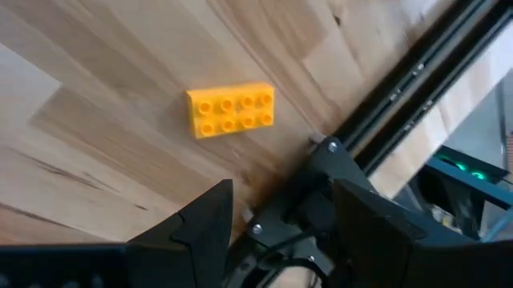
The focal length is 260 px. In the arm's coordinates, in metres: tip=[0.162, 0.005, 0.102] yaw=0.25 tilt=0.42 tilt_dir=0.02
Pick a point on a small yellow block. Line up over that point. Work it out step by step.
Small yellow block: at (230, 109)
Where the gripper would land: (222, 116)
Offset right in the image ≈ 0.007 m
Offset up in the image ≈ 0.006 m
Image right, in the arm's axes = (cos(yaw), sin(yaw)) = (cos(0.25), sin(0.25)) = (0.969, 0.247)
Image up, in the arm's axes = (-sin(yaw), cos(yaw)) = (-0.247, 0.969)
Move = offset right × image right + offset up × image up = 0.007 × (0.969, 0.247) + 0.006 × (-0.247, 0.969) = (0.005, 0.008) m
Target = tip + move = (0.162, 0.005) + (0.005, 0.008) = (0.167, 0.013) m
Length of the move = √(0.005² + 0.008²) = 0.009 m
Lined up already (within 0.02 m)? 0.009 < 0.02, so yes
